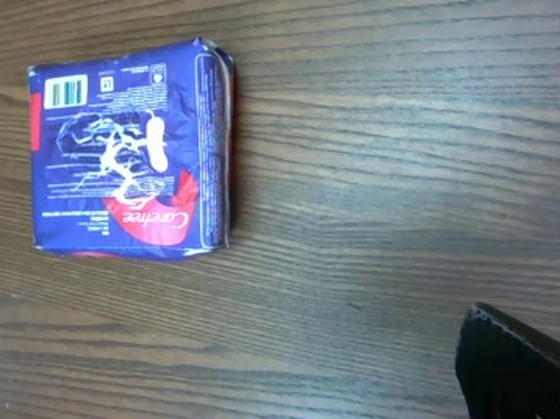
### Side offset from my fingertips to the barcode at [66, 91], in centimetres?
left by 9.0

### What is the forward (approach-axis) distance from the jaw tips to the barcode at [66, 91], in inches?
8.9

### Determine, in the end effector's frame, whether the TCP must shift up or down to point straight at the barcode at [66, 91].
down

